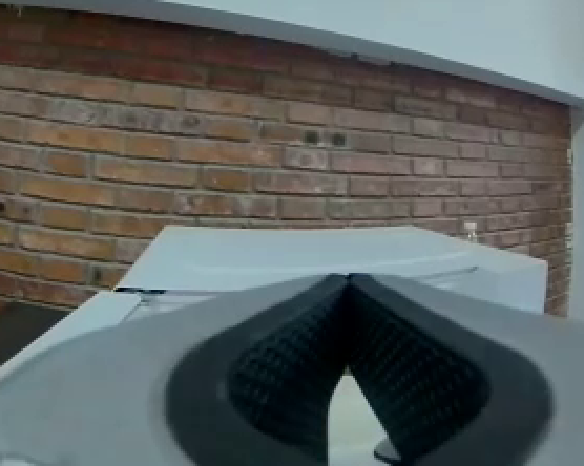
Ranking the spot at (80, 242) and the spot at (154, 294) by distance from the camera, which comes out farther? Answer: The spot at (80, 242).
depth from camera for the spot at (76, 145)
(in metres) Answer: 0.664 m.
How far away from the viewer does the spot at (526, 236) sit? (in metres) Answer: 0.981 m.
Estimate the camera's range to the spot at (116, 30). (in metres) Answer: 0.621 m.
